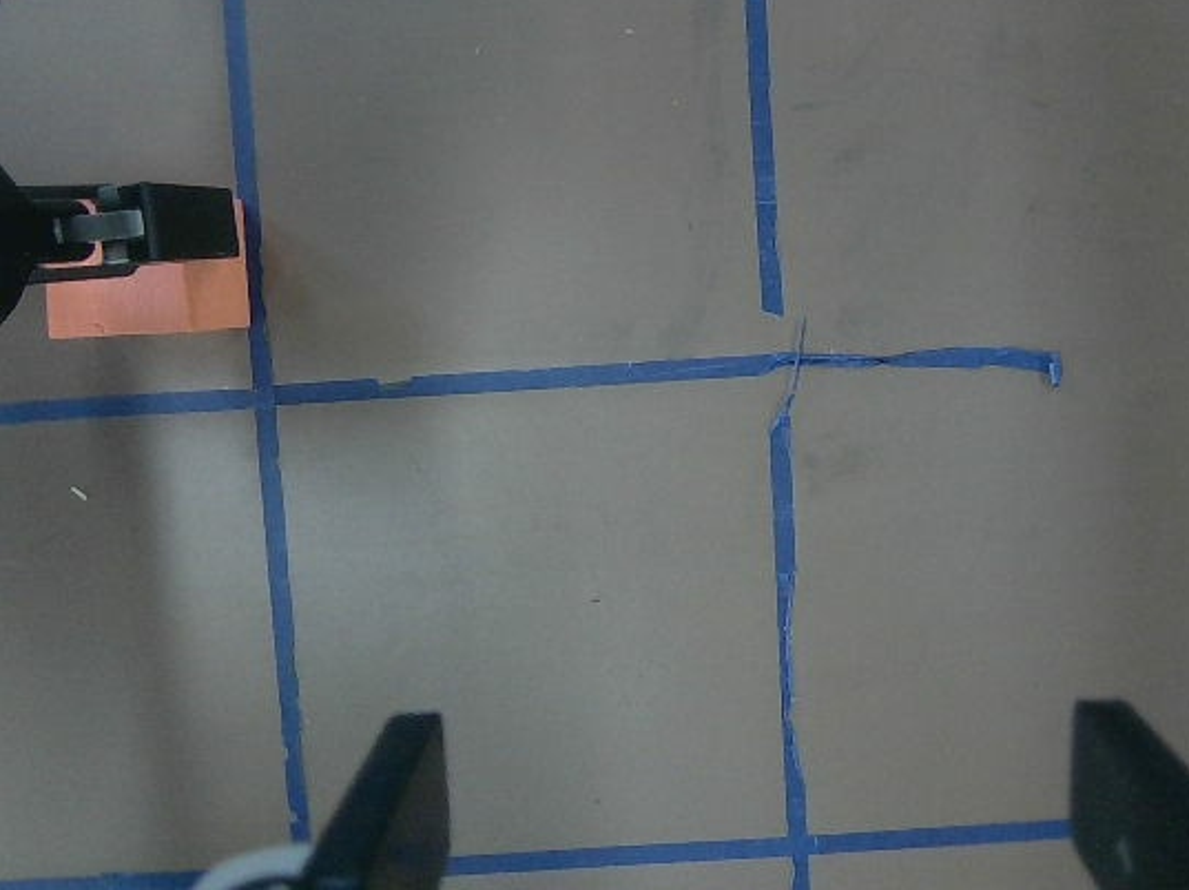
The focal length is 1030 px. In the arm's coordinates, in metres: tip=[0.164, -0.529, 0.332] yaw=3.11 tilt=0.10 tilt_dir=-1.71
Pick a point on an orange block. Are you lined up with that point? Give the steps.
Orange block: at (167, 297)
Where the gripper would land: (700, 481)
Offset right in the image: about -0.220 m
Offset up in the image: about 0.089 m
Image right, in the arm's axes = (cos(yaw), sin(yaw)) = (cos(3.11), sin(3.11)) = (-1.000, 0.032)
Image up, in the arm's axes = (-sin(yaw), cos(yaw)) = (-0.032, -1.000)
Move = offset right * image right + offset up * image up = -0.220 * (-1.000, 0.032) + 0.089 * (-0.032, -1.000) = (0.217, -0.096) m
Target = tip + move = (0.164, -0.529) + (0.217, -0.096) = (0.381, -0.625) m
Distance to move = sqrt(0.217^2 + (-0.096)^2) = 0.237 m
Lined up (within 0.02 m)? 0.237 >= 0.02, so no
